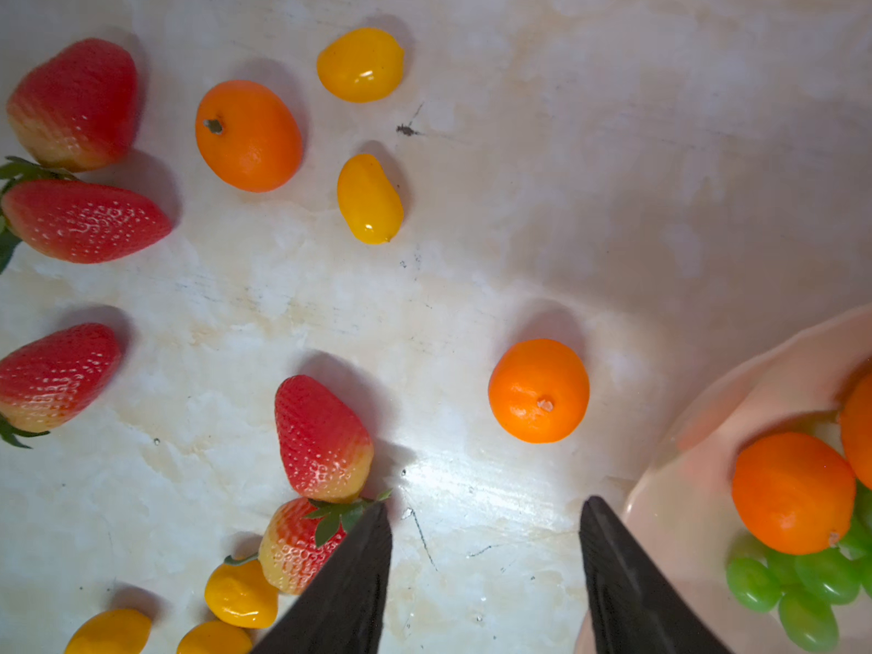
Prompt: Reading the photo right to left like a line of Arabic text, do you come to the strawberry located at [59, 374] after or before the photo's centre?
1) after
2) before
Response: 1

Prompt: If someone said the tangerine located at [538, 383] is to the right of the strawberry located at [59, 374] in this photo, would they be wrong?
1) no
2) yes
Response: 1

